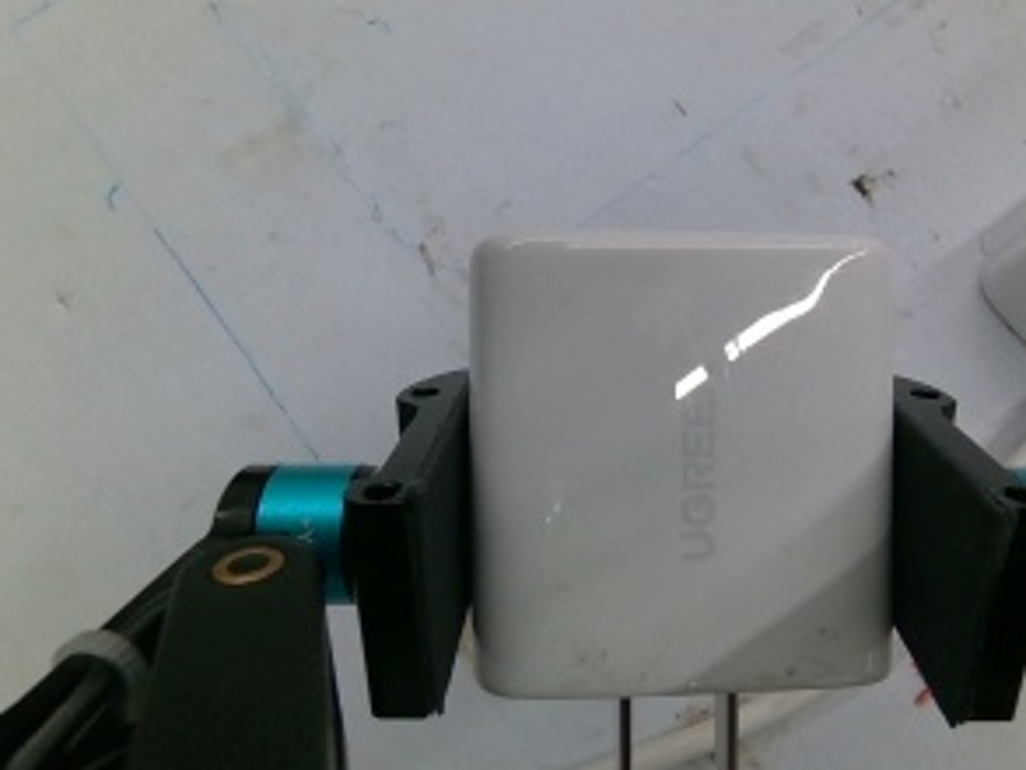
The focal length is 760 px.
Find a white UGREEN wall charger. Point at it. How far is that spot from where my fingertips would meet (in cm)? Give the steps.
Where the fingertips would meet: pixel (663, 470), depth: about 11.4 cm
White UGREEN wall charger: pixel (684, 355), depth: about 8.7 cm
Ahead = object depth - fingertip depth = 8.7 - 11.4 = -2.7 cm
Right of the fingertips: about 0.0 cm
Down from the fingertips: about -1.5 cm
Distance = sqrt(ahead^2 + right^2 + down^2) = sqrt((-2.7)^2 + 0.0^2 + (-1.5)^2) = 3.1 cm
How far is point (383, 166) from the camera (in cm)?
22.2
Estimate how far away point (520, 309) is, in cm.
8.5
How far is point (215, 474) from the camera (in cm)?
20.4
